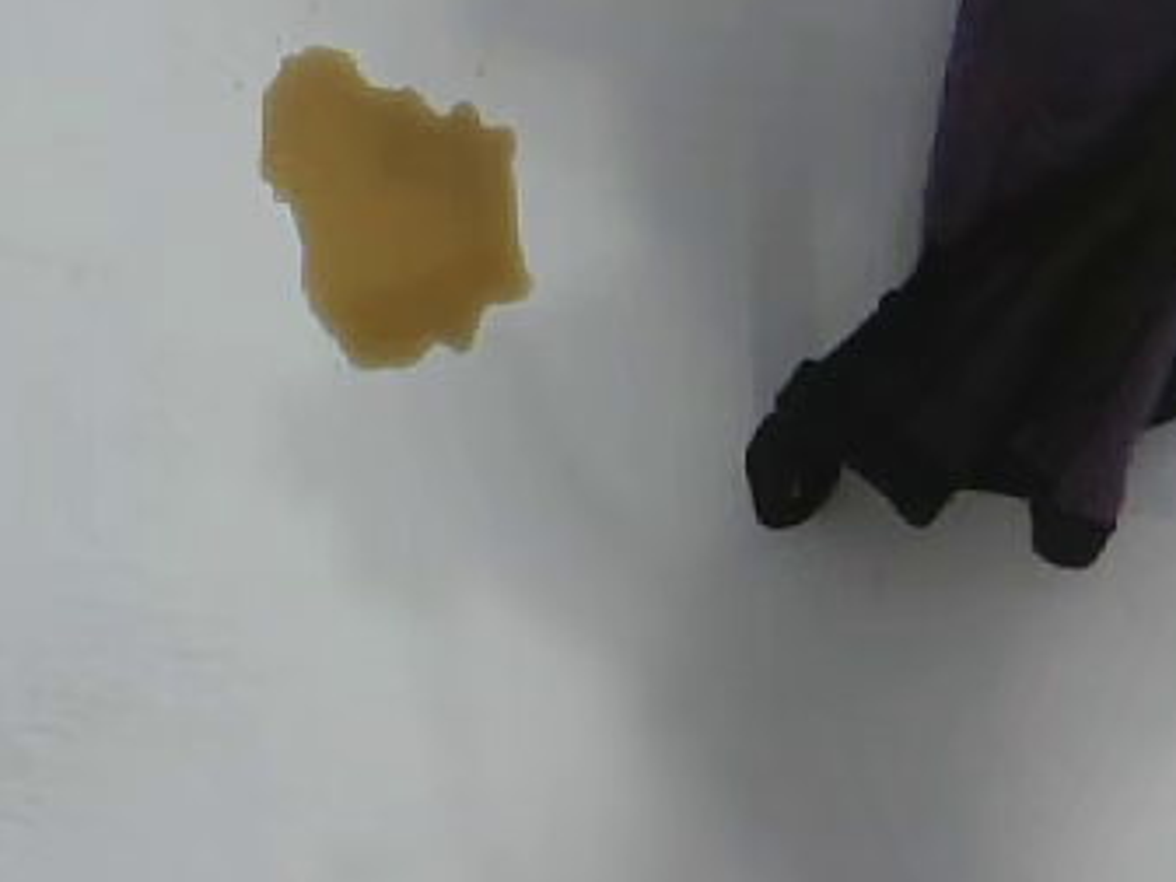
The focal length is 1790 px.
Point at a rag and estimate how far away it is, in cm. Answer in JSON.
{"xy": [1132, 173], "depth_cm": 24.3}
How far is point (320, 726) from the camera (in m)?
0.379
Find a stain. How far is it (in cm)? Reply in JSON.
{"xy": [397, 201], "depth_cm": 35.1}
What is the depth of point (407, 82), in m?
0.346
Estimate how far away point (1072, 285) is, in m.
0.249
